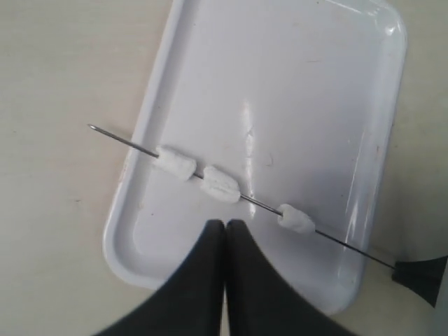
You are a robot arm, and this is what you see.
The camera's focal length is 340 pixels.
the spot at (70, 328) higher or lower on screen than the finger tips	lower
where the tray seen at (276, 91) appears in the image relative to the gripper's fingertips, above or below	above
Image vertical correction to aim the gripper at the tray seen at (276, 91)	up
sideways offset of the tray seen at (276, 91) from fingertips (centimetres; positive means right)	4.0
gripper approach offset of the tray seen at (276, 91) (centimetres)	17.1
